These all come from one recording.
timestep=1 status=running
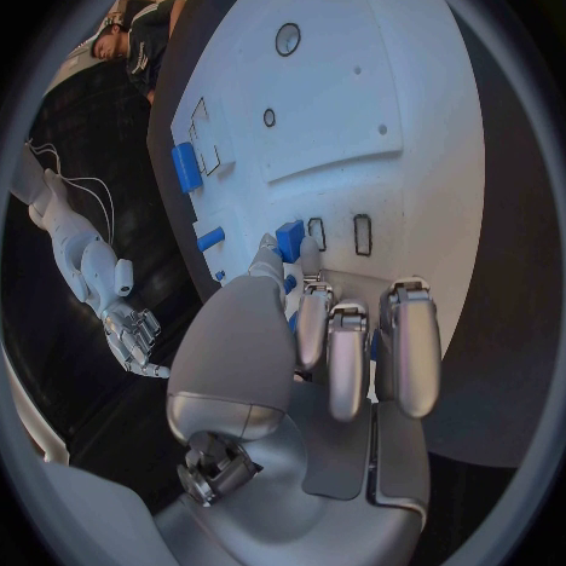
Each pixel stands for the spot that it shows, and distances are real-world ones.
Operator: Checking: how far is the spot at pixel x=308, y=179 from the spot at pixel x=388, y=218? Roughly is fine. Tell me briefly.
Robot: Approximately 58 millimeters.
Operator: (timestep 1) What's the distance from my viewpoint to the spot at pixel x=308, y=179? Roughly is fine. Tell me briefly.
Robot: About 109 millimeters from the camera.
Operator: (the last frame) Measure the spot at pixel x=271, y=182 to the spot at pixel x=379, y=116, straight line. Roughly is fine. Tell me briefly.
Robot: It's about 89 millimeters.
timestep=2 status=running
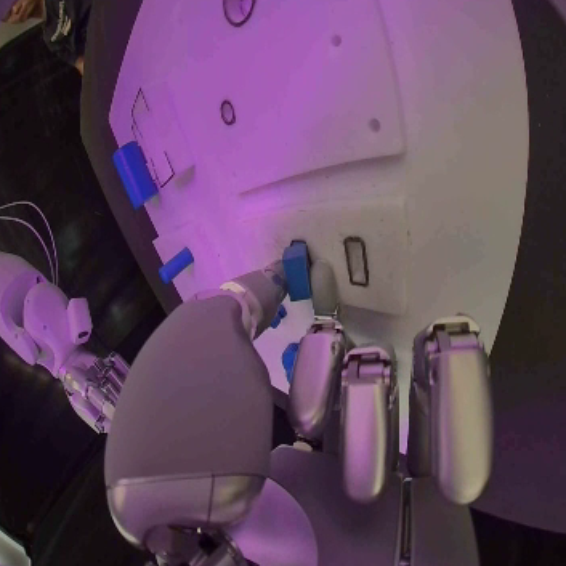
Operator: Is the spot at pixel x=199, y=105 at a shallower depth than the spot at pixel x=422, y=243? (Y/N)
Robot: N
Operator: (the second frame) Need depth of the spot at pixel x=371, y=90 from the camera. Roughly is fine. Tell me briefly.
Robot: It's 74 millimeters away.
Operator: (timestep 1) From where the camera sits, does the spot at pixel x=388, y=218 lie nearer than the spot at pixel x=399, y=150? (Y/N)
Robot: N
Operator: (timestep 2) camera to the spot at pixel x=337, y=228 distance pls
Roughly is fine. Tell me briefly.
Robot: Its depth is about 115 millimeters.
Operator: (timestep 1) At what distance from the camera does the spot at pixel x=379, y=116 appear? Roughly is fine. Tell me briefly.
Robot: I'd say 64 millimeters.
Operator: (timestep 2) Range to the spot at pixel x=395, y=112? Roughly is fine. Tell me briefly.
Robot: I'd say 74 millimeters.
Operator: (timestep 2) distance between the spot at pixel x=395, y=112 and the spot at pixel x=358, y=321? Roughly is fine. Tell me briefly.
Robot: ~100 millimeters
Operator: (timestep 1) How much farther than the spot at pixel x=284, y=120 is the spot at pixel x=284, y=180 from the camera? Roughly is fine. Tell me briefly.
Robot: Something like 25 millimeters.
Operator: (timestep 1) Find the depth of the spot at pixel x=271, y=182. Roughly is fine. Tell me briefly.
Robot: That's 127 millimeters.
